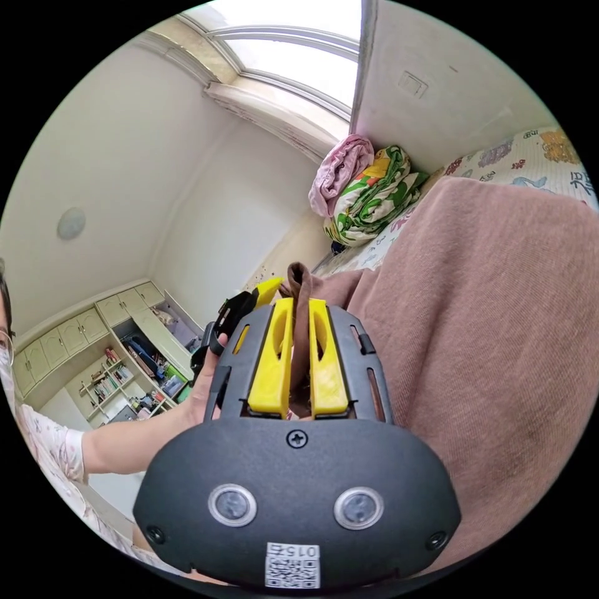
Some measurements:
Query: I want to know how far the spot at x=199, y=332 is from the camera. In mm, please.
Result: 3461 mm
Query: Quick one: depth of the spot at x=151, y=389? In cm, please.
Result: 232.4 cm
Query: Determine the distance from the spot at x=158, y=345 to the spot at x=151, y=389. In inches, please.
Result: 32.6 in
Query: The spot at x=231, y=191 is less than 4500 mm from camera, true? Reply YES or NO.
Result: YES
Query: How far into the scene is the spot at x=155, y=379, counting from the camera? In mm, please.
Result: 2445 mm
